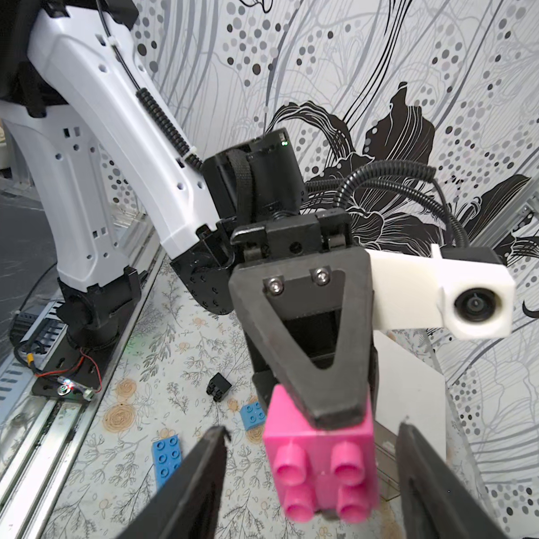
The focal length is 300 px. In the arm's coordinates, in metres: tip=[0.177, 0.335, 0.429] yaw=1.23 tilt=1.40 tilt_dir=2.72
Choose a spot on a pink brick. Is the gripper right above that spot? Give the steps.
Pink brick: pixel (324, 466)
Going straight down, the gripper lands at: (313, 441)
Gap right in the picture ≈ 0.001 m
Gap up in the picture ≈ -0.008 m
Picture right, in the arm's axes = (cos(yaw), sin(yaw)) = (cos(1.23), sin(1.23)) = (0.334, 0.942)
Picture up, in the arm's axes = (-sin(yaw), cos(yaw)) = (-0.942, 0.334)
Move = gap right × picture right + gap up × picture up = 0.001 × (0.334, 0.942) + (-0.008) × (-0.942, 0.334) = (0.008, -0.002) m
Goal = tip + move = (0.177, 0.335) + (0.008, -0.002) = (0.185, 0.333) m
Distance to move = √(0.008² + (-0.002)²) = 0.008 m
Lined up (within 0.02 m)? 0.008 < 0.02, so yes
